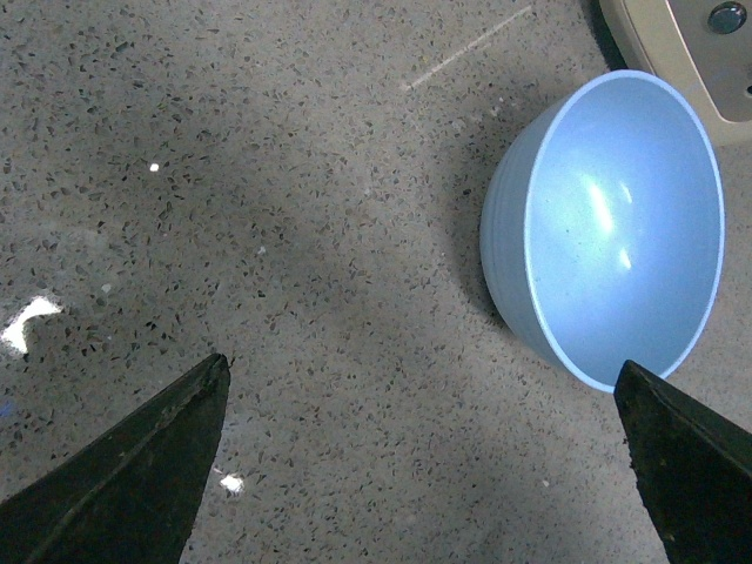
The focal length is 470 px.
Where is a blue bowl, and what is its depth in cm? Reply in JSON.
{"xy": [602, 223], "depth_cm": 25.3}
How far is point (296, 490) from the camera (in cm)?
17.8
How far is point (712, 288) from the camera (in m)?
0.230
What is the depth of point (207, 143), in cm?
15.9
